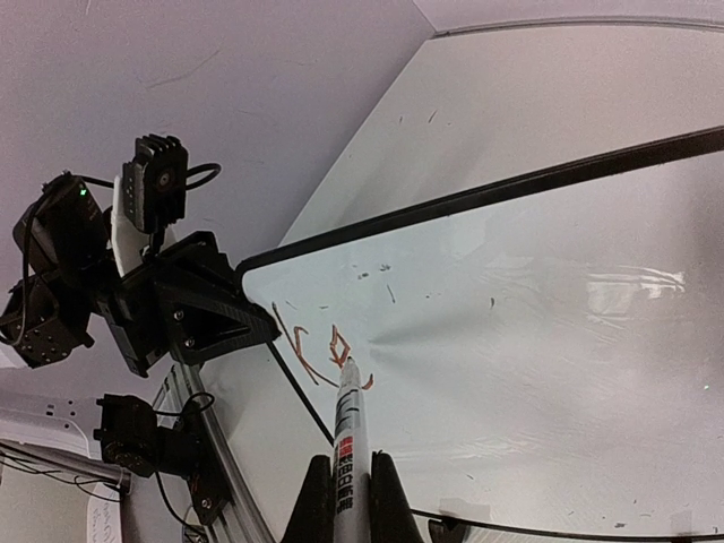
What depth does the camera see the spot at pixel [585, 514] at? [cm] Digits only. 15.8
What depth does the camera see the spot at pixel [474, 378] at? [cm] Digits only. 15.3
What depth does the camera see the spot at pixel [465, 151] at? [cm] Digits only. 41.9
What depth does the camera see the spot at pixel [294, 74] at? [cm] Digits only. 55.8
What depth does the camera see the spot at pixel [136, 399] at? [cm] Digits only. 42.2
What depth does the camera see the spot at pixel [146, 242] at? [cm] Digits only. 22.7
